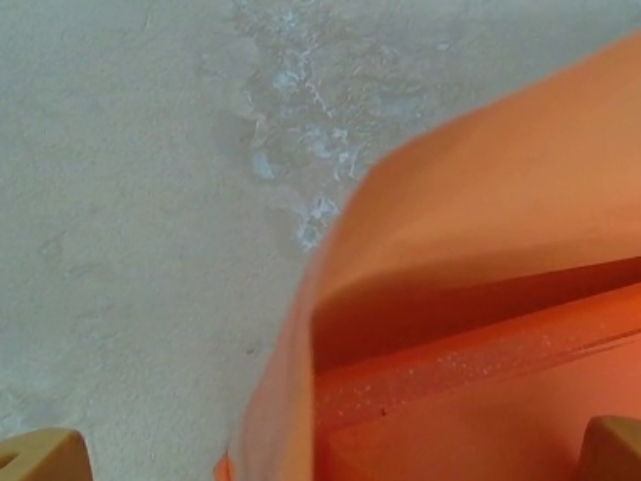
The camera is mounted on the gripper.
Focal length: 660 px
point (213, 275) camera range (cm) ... 24
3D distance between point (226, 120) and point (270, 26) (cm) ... 5
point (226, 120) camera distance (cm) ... 26
